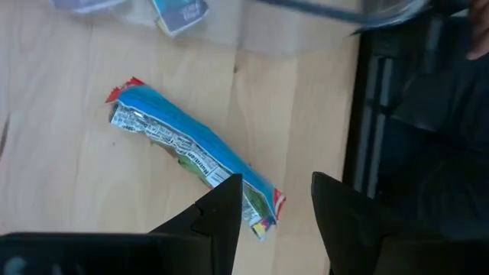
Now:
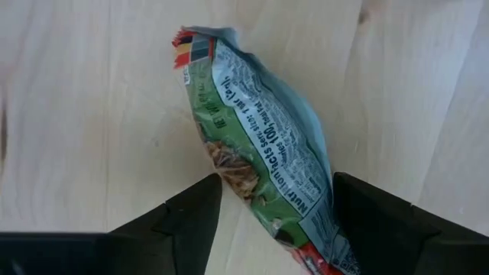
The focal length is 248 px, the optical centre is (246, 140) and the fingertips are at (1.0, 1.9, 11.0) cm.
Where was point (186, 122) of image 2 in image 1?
[131, 132]
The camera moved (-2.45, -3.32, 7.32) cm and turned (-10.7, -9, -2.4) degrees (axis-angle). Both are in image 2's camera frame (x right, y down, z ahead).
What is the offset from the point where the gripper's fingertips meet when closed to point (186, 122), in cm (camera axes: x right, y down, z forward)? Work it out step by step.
Same point in image 1: (131, 132)
Lens distortion: small
Without the rotation = (131, 132) rotated by (10.7, 9, 2.4) degrees = (175, 83)
Disparity in y = 83 − 122 = -39 px
Pixels from centre = 83 − 140 = -57 px
Depth = (focal length × move down − pixels from centre × move ahead) ÷ disparity = (248 × (-3.32) − (-57) × 7.32) ÷ (-39) = (-823.36 − (-417.24)) ÷ (-39) = -406.12 ÷ (-39) = 10.4 cm
Right of the camera = (x − centre x) × depth ÷ focal length = (186 − 246) × 10.4 ÷ 248 = -2.5 cm
Down from the camera = (y − centre y) × depth ÷ focal length = (122 − 140) × 10.4 ÷ 248 = -0.8 cm
From the fingertips = (right, down, depth) − fingertips = (-2.5, -0.8, 10.4) − (1.0, 1.9, 11.0) = (-3.5, -2.7, -0.6) cm
If I closed now, would that point be between the fingertips? no
